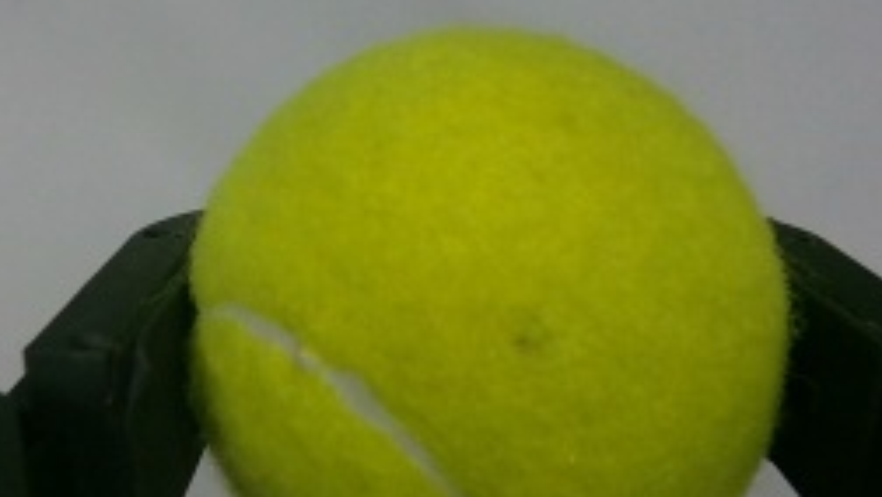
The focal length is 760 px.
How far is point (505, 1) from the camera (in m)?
0.240
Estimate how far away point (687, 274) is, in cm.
7.0
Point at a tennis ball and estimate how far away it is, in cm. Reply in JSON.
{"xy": [484, 267], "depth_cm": 6.6}
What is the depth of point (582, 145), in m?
0.072
